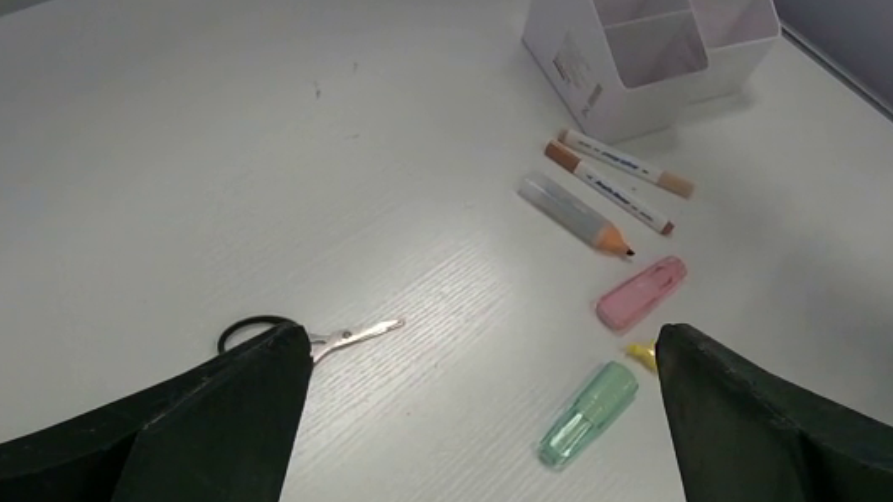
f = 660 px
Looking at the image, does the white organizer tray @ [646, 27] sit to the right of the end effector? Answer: yes
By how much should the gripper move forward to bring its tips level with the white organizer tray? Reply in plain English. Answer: Approximately 15.7 inches.
